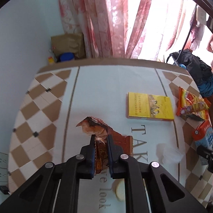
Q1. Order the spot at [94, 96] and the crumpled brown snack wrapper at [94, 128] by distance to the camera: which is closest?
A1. the crumpled brown snack wrapper at [94, 128]

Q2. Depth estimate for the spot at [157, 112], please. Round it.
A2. 18cm

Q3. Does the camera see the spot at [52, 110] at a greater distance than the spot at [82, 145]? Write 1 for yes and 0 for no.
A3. 1

